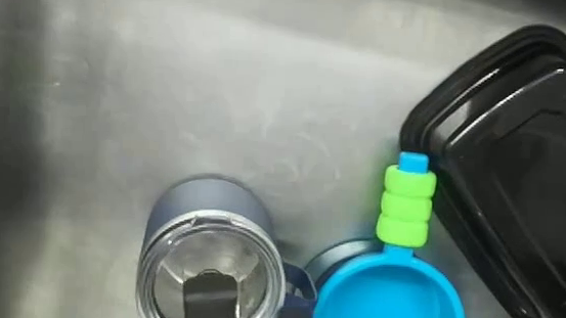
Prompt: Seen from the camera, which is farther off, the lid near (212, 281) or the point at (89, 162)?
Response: The point at (89, 162) sits farther back.

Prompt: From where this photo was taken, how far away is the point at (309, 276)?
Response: It's about 55.4 cm away.

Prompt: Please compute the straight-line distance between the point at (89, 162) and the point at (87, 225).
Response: Straight line: 4.5 cm.

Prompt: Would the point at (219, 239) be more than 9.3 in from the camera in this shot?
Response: Yes

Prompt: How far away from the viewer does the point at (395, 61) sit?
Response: Its depth is about 53.2 cm.

